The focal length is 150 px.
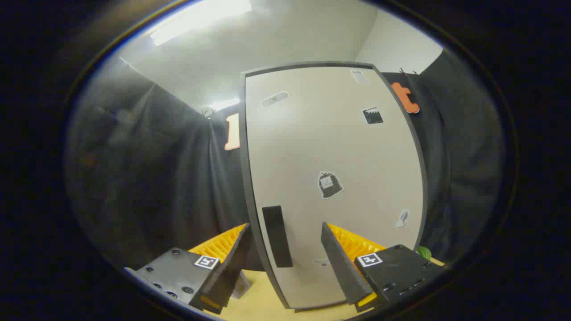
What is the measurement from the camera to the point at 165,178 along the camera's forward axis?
0.544 m

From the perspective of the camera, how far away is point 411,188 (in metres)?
0.216

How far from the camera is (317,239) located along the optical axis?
22.2 cm

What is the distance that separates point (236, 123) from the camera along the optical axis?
0.925 m

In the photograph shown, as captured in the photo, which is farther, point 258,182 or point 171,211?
point 171,211

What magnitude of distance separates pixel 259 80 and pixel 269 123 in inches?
5.55

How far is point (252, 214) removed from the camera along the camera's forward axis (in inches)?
9.40

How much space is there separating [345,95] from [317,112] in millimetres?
82

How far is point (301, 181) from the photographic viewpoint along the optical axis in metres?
0.239

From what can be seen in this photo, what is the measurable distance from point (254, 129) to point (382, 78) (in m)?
0.348

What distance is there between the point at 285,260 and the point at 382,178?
0.249 m

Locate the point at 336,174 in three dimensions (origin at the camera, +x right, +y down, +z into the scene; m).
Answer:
(0.079, 0.017, 0.234)

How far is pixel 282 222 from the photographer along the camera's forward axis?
0.232 meters

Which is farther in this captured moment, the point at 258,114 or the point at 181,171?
the point at 181,171

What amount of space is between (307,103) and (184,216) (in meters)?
0.799

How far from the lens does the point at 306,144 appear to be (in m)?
0.246

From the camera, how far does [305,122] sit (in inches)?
9.88

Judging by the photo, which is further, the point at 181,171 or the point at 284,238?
the point at 181,171

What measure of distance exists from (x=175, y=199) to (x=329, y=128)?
0.781m

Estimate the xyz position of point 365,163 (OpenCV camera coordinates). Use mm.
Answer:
(133, -6, 232)

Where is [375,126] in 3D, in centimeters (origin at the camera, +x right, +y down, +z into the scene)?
(16.7, -8.7, 23.7)
